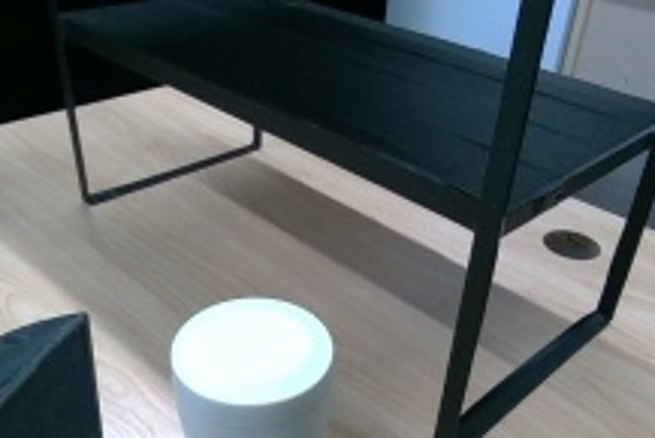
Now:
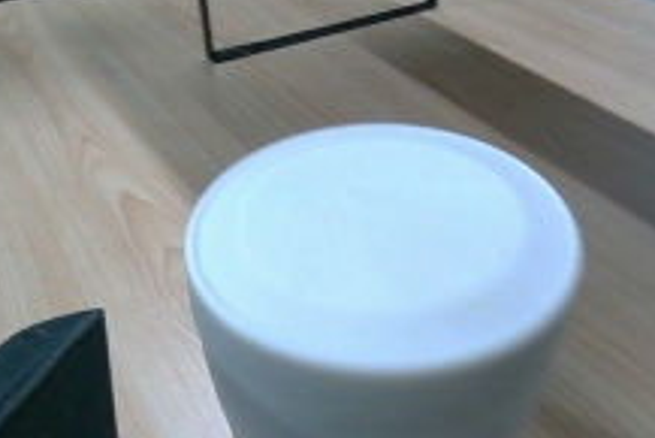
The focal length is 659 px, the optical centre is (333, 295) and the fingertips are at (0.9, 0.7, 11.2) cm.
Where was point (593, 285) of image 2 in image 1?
[384, 353]
